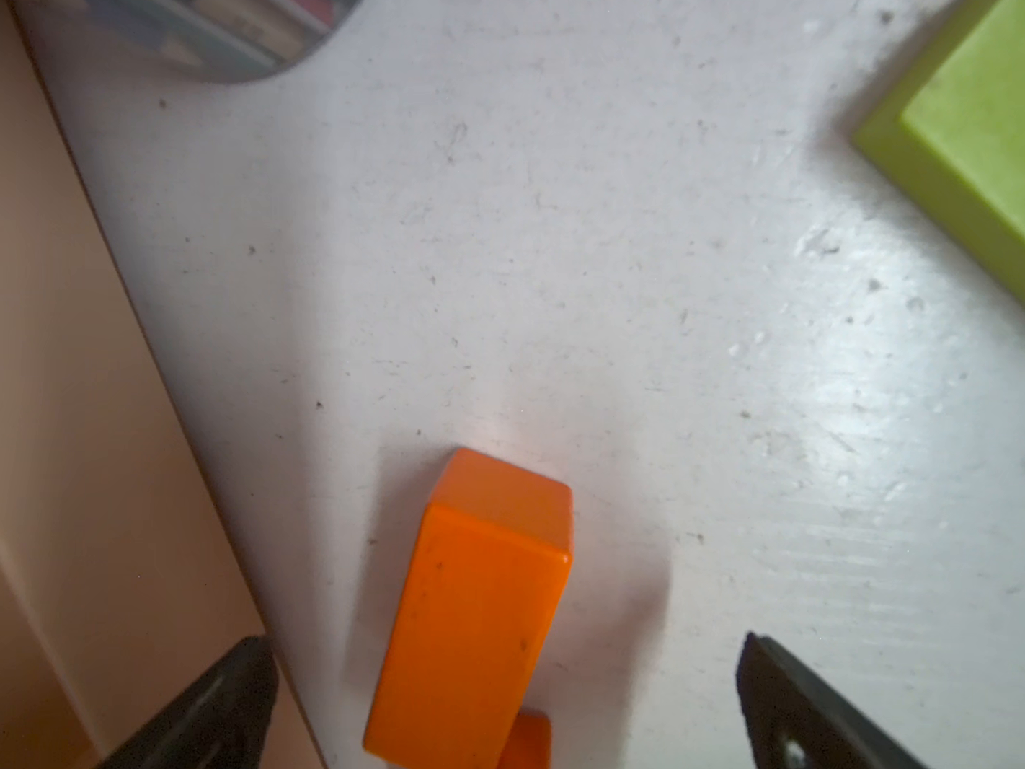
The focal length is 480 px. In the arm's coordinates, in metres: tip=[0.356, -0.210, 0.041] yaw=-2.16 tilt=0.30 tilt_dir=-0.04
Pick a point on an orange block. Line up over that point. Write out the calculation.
Orange block: at (472, 617)
Where the gripper would land: (502, 663)
Offset right in the image ≈ -0.006 m
Offset up in the image ≈ 0.009 m
Image right, in the arm's axes = (cos(yaw), sin(yaw)) = (cos(-2.16), sin(-2.16)) = (-0.556, -0.831)
Image up, in the arm's axes = (-sin(yaw), cos(yaw)) = (0.831, -0.556)
Move = offset right × image right + offset up × image up = -0.006 × (-0.556, -0.831) + 0.009 × (0.831, -0.556) = (0.011, 0.000) m
Goal = tip + move = (0.356, -0.210) + (0.011, 0.000) = (0.367, -0.210) m
Length of the move = √(0.011² + 0.000²) = 0.011 m
Lined up before moving (within 0.02 m)? 0.011 < 0.02, so yes
